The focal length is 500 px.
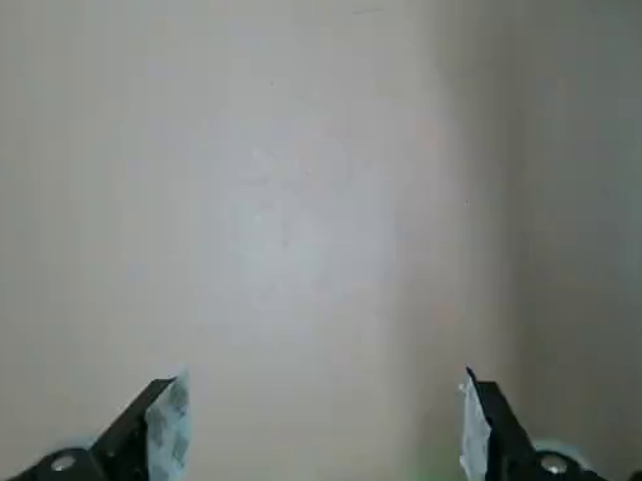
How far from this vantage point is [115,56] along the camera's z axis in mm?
541

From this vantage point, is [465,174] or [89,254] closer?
[465,174]

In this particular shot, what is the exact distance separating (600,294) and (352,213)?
30.4 centimetres

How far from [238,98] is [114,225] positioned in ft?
0.704

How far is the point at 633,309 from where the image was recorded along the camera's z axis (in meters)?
0.557

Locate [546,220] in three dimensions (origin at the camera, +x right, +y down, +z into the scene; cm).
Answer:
(25.4, -2.3, 53.8)

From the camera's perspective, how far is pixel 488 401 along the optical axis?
0.402 feet

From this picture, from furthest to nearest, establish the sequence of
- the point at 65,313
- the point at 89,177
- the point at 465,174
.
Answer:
1. the point at 65,313
2. the point at 89,177
3. the point at 465,174

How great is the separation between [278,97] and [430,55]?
0.546ft

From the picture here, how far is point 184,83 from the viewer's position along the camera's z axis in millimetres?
541

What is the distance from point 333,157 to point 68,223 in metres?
0.329

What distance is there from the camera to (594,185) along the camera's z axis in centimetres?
52.1

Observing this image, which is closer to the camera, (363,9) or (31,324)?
(363,9)

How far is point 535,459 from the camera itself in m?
0.097

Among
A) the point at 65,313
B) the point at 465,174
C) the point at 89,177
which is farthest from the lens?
the point at 65,313

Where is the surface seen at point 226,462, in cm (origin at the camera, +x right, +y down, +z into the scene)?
(-12.7, 30.2, 69.0)

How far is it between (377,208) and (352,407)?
266mm

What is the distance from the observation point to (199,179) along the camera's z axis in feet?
1.877

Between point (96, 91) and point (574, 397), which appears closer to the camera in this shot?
point (96, 91)

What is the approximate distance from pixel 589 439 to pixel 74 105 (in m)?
0.741

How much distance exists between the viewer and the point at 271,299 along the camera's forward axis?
60.8 centimetres

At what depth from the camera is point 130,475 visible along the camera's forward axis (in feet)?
0.380

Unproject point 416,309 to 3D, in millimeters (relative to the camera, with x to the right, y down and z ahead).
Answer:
(115, 82, 589)
